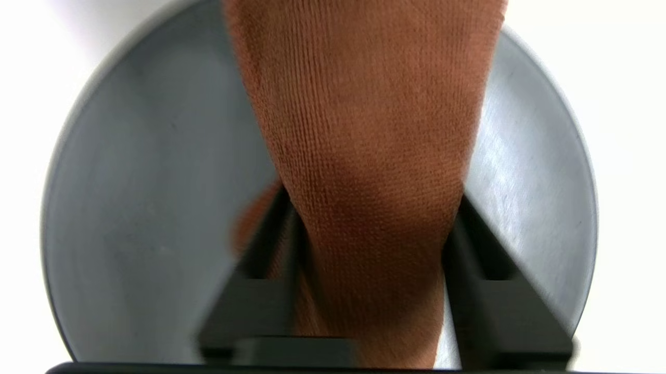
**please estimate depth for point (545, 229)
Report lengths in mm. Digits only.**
179

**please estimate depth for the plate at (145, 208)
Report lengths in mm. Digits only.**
157

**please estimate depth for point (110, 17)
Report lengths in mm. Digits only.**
153

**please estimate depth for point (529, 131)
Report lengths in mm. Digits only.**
174

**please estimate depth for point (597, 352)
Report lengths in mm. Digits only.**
202

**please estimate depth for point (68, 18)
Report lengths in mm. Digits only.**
151

